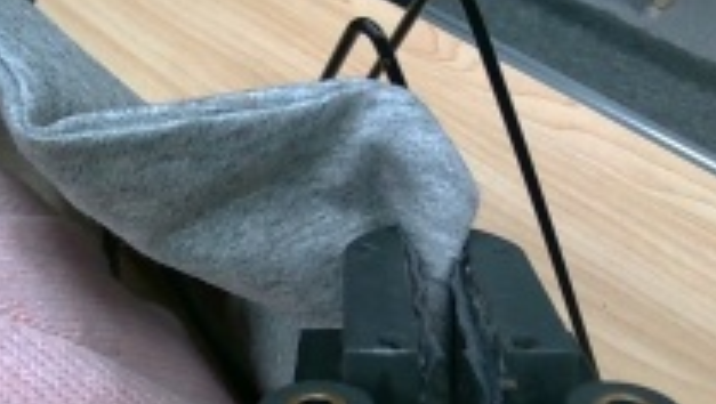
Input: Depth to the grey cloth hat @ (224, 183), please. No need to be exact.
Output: 10 centimetres
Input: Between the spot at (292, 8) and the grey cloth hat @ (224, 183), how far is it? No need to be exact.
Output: 39 centimetres
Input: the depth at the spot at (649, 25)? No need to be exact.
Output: 136 centimetres
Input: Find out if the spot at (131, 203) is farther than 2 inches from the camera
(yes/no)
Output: Yes
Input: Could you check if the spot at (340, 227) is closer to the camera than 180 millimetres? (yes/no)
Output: Yes
